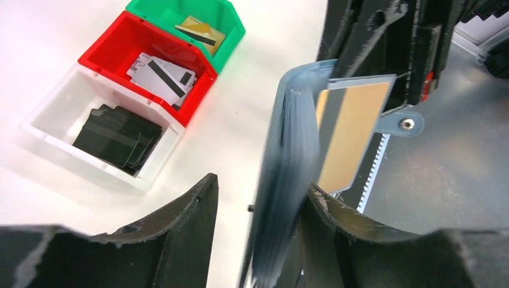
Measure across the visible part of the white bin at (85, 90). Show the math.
Physical span ~ 12.0 cm
Edge pixels: (85, 161), (123, 87)
Apparent span = sqrt((123 - 85)**2 + (161 - 87)**2) = 83 px
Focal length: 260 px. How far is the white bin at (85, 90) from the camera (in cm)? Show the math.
Distance = focal length * physical span / apparent span = 260 * 12.0 / 83 = 37.6 cm
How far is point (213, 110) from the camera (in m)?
0.490
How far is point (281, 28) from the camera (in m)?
0.583
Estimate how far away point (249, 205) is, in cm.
45.0
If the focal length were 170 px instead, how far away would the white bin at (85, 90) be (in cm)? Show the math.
Distance = focal length * physical span / apparent span = 170 * 12.0 / 83 = 24.6 cm
